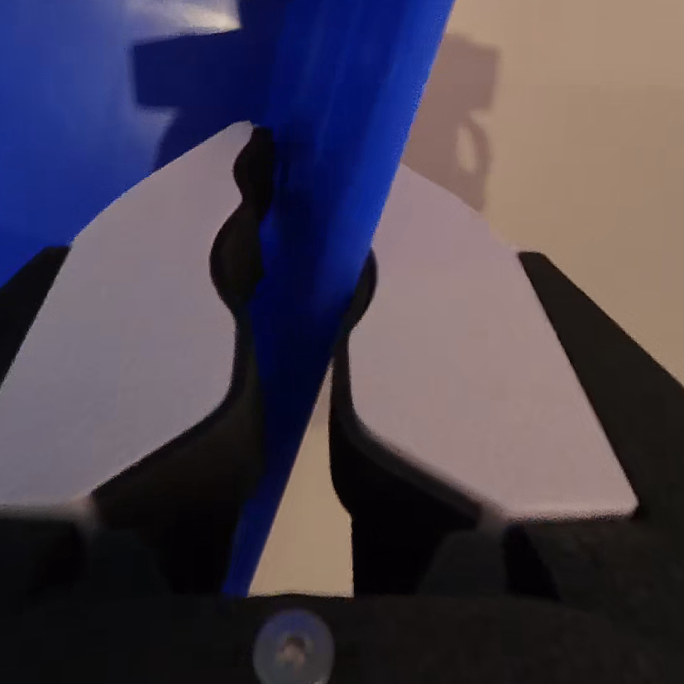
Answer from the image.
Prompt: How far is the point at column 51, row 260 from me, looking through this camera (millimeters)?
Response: Its depth is about 88 millimeters.

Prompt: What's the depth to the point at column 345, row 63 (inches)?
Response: It's 3.8 inches away.

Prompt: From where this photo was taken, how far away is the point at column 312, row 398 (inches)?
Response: Roughly 4.1 inches from the viewpoint.

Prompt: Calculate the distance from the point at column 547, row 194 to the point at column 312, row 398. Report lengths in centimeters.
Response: I get 12.1 centimeters.

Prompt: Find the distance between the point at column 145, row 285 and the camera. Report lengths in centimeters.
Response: I'd estimate 8.6 centimeters.

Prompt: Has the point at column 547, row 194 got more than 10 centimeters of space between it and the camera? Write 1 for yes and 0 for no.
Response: 1

